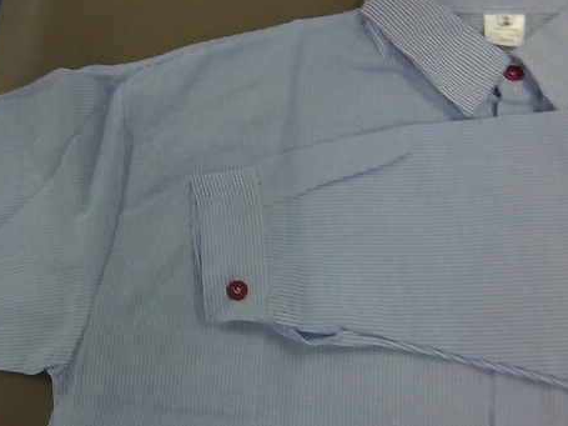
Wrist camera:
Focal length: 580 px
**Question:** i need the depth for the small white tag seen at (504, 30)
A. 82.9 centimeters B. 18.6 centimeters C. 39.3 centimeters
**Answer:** C

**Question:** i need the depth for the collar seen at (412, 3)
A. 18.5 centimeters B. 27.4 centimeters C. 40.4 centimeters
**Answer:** C

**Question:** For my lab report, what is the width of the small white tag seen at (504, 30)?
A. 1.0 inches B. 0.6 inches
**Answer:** A

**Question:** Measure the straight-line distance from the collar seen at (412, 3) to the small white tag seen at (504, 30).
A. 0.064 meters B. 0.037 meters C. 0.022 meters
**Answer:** A

